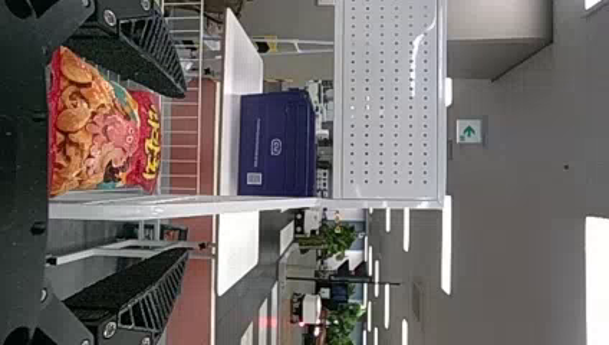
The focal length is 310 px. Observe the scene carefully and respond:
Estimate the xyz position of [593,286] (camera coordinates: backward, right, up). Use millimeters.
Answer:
(-1716, 1576, -640)

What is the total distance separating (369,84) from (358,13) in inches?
5.01

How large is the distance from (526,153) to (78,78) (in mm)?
2788

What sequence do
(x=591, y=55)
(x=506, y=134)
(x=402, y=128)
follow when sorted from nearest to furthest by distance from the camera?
(x=402, y=128) → (x=591, y=55) → (x=506, y=134)

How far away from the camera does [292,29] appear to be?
229.9 cm

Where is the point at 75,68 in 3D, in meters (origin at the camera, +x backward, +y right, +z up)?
(-0.353, -0.267, 0.118)

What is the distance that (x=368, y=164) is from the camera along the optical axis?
537 millimetres

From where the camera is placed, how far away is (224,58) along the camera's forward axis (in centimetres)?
130.4

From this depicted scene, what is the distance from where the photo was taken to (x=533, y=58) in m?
2.290

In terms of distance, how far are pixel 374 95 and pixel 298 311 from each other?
8.050 metres

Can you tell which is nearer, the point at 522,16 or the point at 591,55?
the point at 591,55

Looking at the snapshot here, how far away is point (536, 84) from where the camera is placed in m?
2.248

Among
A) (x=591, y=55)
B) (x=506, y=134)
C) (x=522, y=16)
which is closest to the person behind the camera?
(x=591, y=55)

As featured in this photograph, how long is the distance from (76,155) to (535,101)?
9.060ft

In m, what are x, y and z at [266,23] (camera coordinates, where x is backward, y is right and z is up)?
(-2.328, -0.320, 1.104)

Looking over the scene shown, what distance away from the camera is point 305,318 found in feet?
24.849

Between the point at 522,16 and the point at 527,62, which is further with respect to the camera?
the point at 527,62

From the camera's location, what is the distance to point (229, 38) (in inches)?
52.56

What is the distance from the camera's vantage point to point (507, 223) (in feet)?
8.590

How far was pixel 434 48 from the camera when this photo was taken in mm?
538

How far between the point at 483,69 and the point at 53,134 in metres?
3.000

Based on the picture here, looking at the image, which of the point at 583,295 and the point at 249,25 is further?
the point at 249,25

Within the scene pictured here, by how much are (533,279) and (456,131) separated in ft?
5.090
